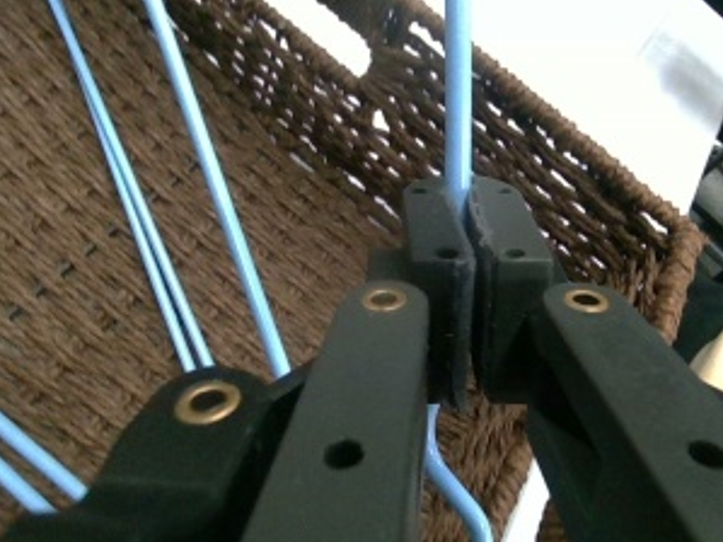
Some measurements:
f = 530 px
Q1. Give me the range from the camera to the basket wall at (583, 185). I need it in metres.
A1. 0.208

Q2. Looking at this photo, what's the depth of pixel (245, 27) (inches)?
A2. 9.8

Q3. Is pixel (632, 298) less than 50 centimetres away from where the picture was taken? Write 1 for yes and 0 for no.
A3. 1

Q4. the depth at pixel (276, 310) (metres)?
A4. 0.248

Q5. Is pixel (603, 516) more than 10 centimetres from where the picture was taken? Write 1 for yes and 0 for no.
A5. 0

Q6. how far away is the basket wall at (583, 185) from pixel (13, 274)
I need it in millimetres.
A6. 230

